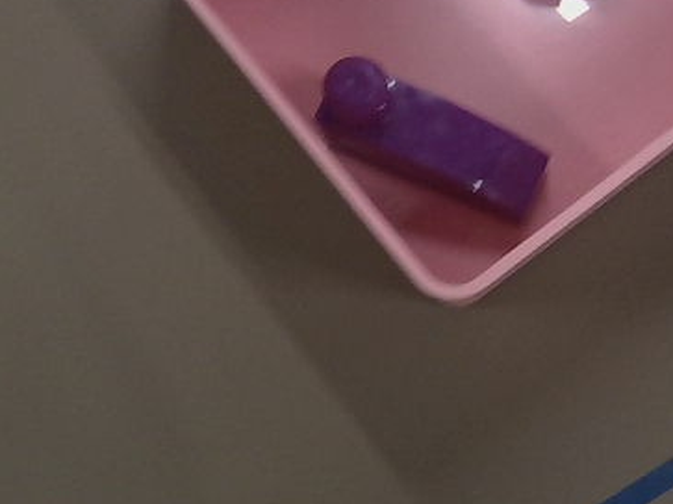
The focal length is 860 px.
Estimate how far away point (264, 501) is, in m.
0.37
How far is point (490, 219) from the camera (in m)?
0.38
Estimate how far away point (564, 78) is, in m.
0.39
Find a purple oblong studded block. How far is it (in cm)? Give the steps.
Pixel: (395, 125)
Edge pixels: (323, 88), (534, 193)
Span in the image = sqrt((534 - 323)**2 + (193 - 88)**2) = 236 px
True span ~ 9.7 cm
Depth = focal length * true span / span in the image = 860 * 9.7 / 236 = 35.3 cm
